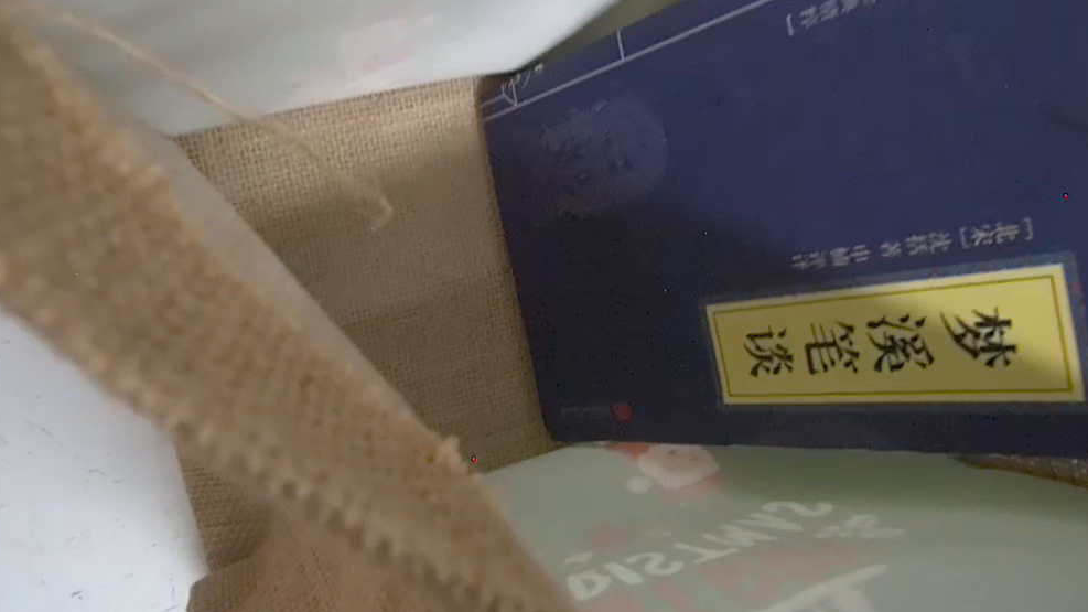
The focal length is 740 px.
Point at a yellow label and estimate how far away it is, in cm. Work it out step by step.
Position in the image: (945, 339)
Edge pixels: (887, 284), (901, 403)
Span in pixels = √((901 − 887)² + (403 − 284)²) = 120 px
Actual span ≈ 3.0 cm
Distance = focal length × actual span ÷ span in pixels = 740 × 3.0 ÷ 120 = 18.5 cm
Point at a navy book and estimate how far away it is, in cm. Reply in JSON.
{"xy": [864, 219], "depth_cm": 19.4}
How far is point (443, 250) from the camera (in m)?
0.290
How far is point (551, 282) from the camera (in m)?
0.279
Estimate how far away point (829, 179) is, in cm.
19.8
